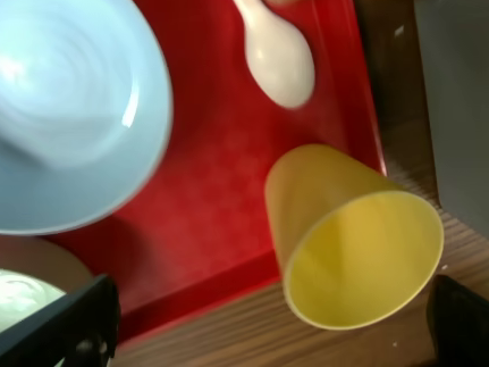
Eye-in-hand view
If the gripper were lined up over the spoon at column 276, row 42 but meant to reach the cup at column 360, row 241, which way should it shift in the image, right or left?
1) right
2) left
1) right
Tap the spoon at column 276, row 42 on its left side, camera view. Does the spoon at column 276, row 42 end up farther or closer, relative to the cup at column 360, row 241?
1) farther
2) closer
2) closer
